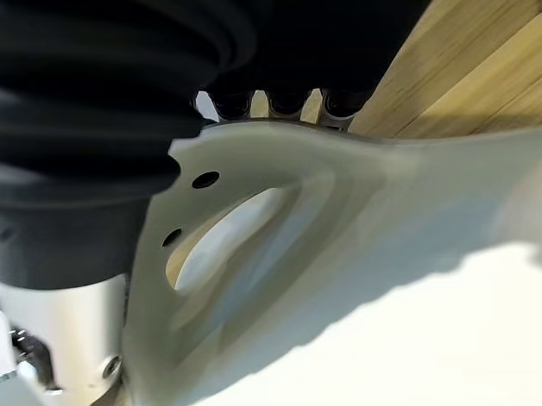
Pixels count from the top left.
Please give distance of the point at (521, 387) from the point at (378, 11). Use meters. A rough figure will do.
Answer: Best guess: 0.14 m.
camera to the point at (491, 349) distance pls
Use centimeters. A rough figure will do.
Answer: Close to 11 cm.
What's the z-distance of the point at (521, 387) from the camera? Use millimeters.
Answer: That's 102 mm.
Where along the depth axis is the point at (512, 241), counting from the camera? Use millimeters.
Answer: It's 123 mm away.
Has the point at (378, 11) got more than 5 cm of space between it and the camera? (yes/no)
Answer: yes
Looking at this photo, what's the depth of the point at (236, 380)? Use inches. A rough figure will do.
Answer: I'd estimate 4 in.
